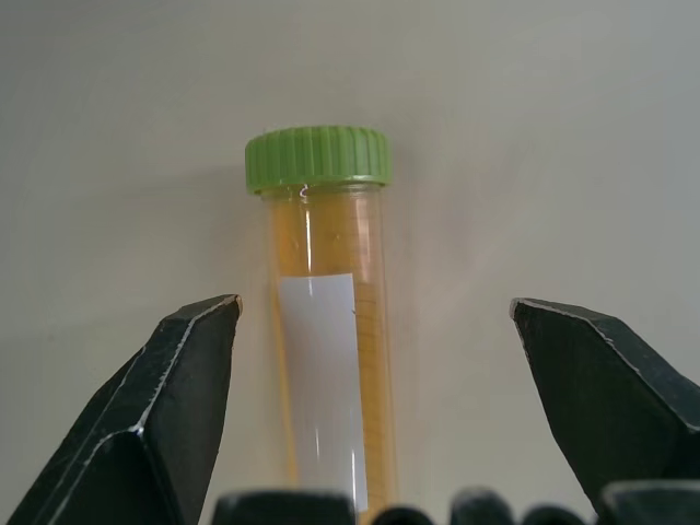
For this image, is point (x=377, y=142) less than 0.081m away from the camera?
no
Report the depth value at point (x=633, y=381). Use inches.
2.5in
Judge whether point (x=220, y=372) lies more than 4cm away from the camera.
yes
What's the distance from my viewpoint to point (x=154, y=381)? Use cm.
6.3cm
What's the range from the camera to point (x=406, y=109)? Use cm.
13.0cm
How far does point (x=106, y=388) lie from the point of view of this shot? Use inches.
2.4in
